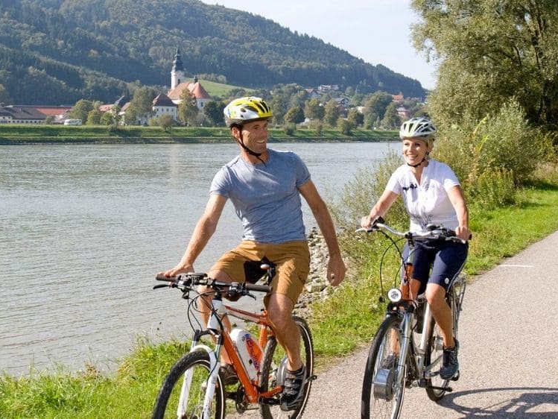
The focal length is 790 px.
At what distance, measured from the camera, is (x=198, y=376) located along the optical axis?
3599 millimetres

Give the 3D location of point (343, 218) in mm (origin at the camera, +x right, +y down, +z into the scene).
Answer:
(1271, 185, 15809)

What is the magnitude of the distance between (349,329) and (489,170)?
14081 millimetres

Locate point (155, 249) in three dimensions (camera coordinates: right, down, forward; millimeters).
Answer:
(-3062, 987, 19617)

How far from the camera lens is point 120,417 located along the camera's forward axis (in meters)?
4.93

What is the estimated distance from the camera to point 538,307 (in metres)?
7.87

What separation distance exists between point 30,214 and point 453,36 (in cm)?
1622

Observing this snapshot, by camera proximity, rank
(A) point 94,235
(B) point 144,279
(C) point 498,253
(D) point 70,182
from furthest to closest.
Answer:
(D) point 70,182 → (A) point 94,235 → (B) point 144,279 → (C) point 498,253

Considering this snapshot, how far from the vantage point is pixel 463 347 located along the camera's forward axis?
6397mm

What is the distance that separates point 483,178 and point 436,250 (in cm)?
1538

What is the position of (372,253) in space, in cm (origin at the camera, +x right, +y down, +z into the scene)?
(147, 70, 1249)

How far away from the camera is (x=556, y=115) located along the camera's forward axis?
32913mm

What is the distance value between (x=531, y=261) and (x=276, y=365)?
267 inches

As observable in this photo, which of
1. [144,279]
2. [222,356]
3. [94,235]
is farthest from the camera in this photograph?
[94,235]

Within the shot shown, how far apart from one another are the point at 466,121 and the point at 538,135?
8.37 feet

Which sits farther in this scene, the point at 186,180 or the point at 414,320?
the point at 186,180

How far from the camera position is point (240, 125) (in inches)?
161

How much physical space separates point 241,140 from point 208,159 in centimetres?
6045

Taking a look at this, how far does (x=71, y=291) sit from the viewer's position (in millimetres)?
14671

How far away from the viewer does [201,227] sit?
4.00 m

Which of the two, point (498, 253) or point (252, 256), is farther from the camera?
point (498, 253)

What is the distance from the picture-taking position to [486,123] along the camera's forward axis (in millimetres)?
23622
